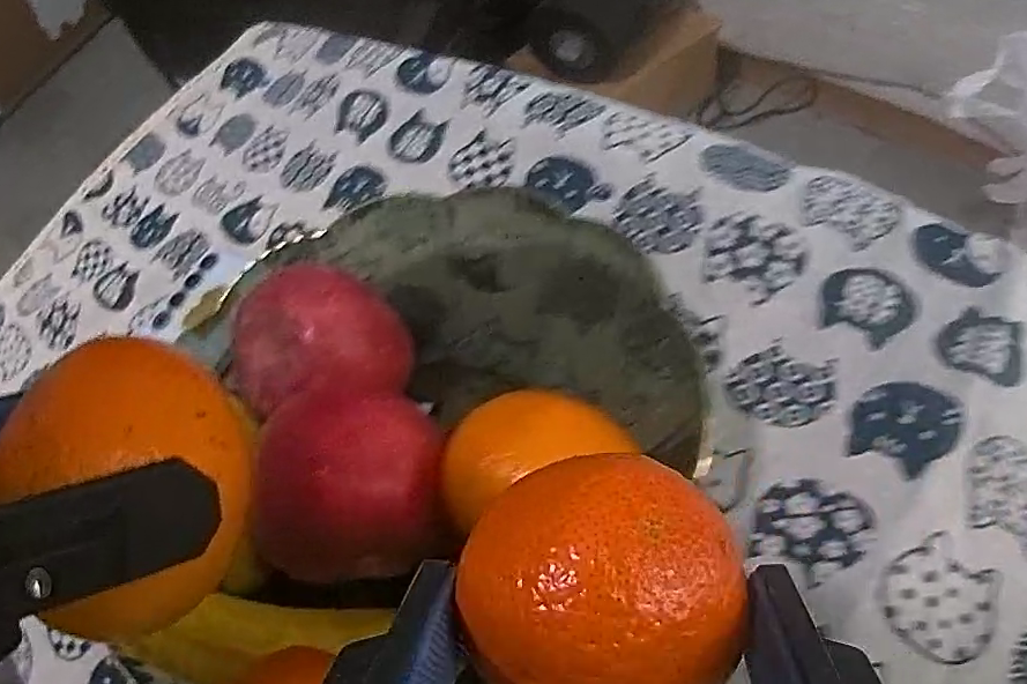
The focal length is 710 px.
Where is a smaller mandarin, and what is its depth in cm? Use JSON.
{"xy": [603, 595], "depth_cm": 10.0}
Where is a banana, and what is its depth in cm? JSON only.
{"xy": [250, 629], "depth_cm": 20.8}
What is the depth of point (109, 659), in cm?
24.1
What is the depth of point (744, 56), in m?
0.876
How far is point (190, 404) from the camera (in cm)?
12.2
